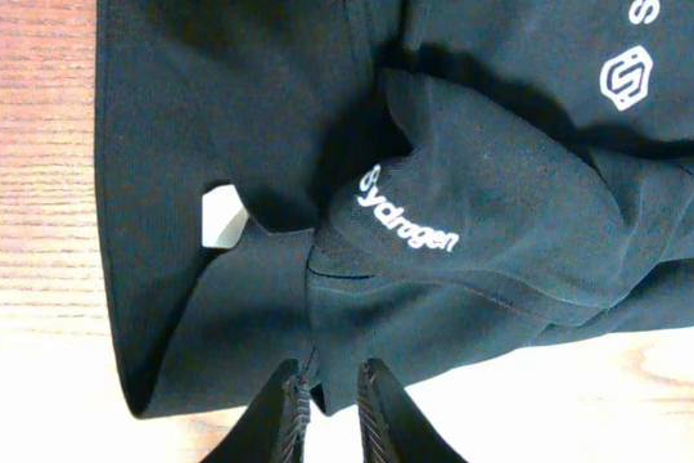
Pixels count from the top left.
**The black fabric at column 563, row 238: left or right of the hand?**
right

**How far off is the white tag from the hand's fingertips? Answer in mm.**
96

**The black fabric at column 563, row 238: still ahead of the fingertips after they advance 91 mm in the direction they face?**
no

